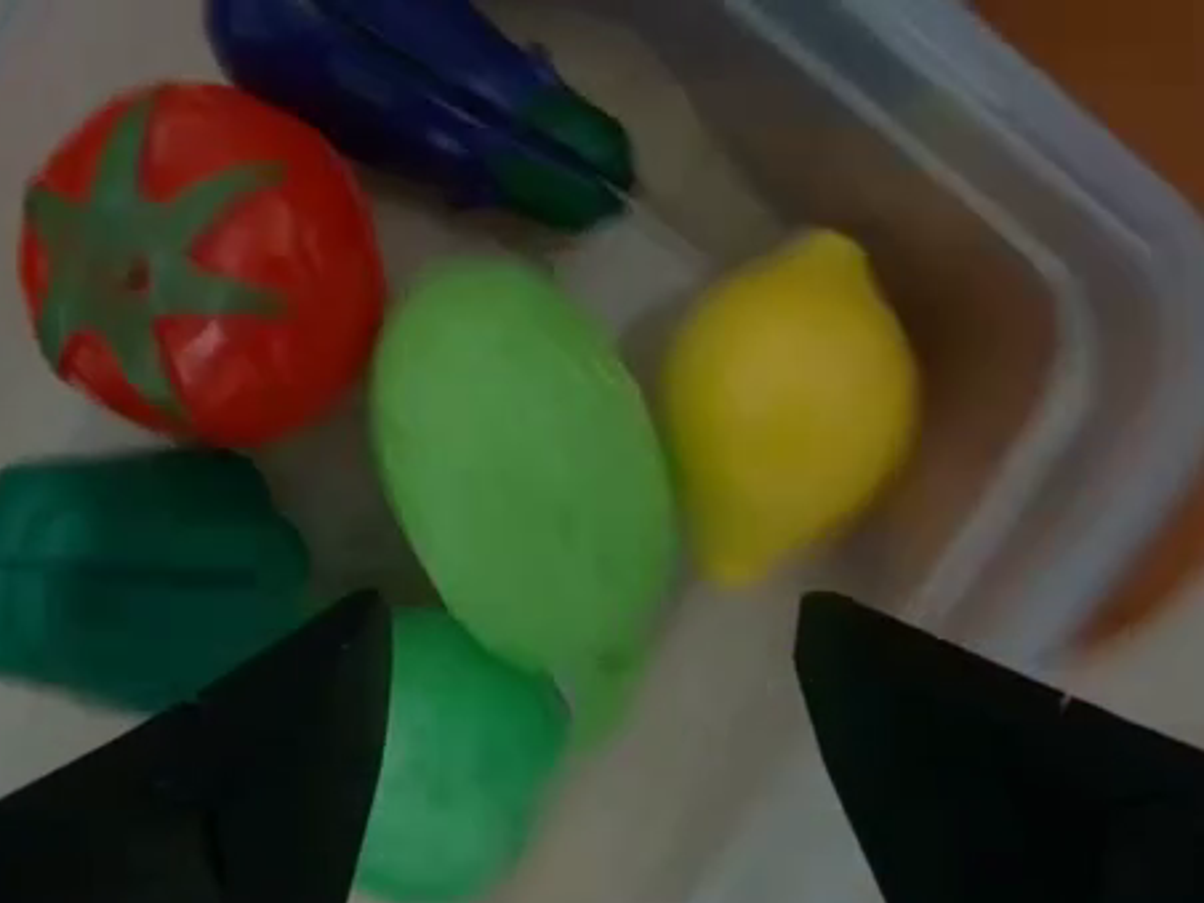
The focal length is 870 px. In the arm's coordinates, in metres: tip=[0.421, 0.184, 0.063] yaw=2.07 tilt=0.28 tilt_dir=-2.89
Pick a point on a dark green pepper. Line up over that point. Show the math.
Dark green pepper: at (115, 576)
Spot straight below the gripper: (572, 600)
Offset right in the image: about -0.066 m
Offset up in the image: about 0.006 m
Image right, in the arm's axes = (cos(yaw), sin(yaw)) = (cos(2.07), sin(2.07)) = (-0.479, 0.878)
Image up, in the arm's axes = (-sin(yaw), cos(yaw)) = (-0.878, -0.479)
Move = offset right * image right + offset up * image up = -0.066 * (-0.479, 0.878) + 0.006 * (-0.878, -0.479) = (0.026, -0.061) m
Target = tip + move = (0.421, 0.184) + (0.026, -0.061) = (0.447, 0.123) m
Length of the move = sqrt(0.026^2 + (-0.061)^2) = 0.066 m
Lined up already (within 0.02 m)? 0.066 >= 0.02, so no
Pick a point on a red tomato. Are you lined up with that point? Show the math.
Red tomato: at (201, 259)
Spot straight below the gripper: (572, 600)
Offset right in the image: about -0.052 m
Offset up in the image: about 0.050 m
Image right, in the arm's axes = (cos(yaw), sin(yaw)) = (cos(2.07), sin(2.07)) = (-0.479, 0.878)
Image up, in the arm's axes = (-sin(yaw), cos(yaw)) = (-0.878, -0.479)
Move = offset right * image right + offset up * image up = -0.052 * (-0.479, 0.878) + 0.050 * (-0.878, -0.479) = (-0.019, -0.070) m
Target = tip + move = (0.421, 0.184) + (-0.019, -0.070) = (0.402, 0.114) m
Length of the move = sqrt((-0.019)^2 + (-0.070)^2) = 0.073 m
Lined up (within 0.02 m)? 0.073 >= 0.02, so no
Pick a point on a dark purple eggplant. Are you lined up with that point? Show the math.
Dark purple eggplant: at (419, 99)
Spot straight below the gripper: (572, 600)
Offset right in the image: about -0.023 m
Offset up in the image: about 0.076 m
Image right, in the arm's axes = (cos(yaw), sin(yaw)) = (cos(2.07), sin(2.07)) = (-0.479, 0.878)
Image up, in the arm's axes = (-sin(yaw), cos(yaw)) = (-0.878, -0.479)
Move = offset right * image right + offset up * image up = -0.023 * (-0.479, 0.878) + 0.076 * (-0.878, -0.479) = (-0.056, -0.057) m
Target = tip + move = (0.421, 0.184) + (-0.056, -0.057) = (0.365, 0.127) m
Length of the move = sqrt((-0.056)^2 + (-0.057)^2) = 0.080 m
Lined up (within 0.02 m)? 0.080 >= 0.02, so no
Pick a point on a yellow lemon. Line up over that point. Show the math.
Yellow lemon: at (787, 400)
Spot straight below the gripper: (572, 600)
Offset right in the image: about 0.034 m
Offset up in the image: about 0.031 m
Image right, in the arm's axes = (cos(yaw), sin(yaw)) = (cos(2.07), sin(2.07)) = (-0.479, 0.878)
Image up, in the arm's axes = (-sin(yaw), cos(yaw)) = (-0.878, -0.479)
Move = offset right * image right + offset up * image up = 0.034 * (-0.479, 0.878) + 0.031 * (-0.878, -0.479) = (-0.044, 0.015) m
Target = tip + move = (0.421, 0.184) + (-0.044, 0.015) = (0.377, 0.199) m
Length of the move = sqrt((-0.044)^2 + 0.015^2) = 0.046 m
Lined up already (within 0.02 m)? 0.046 >= 0.02, so no
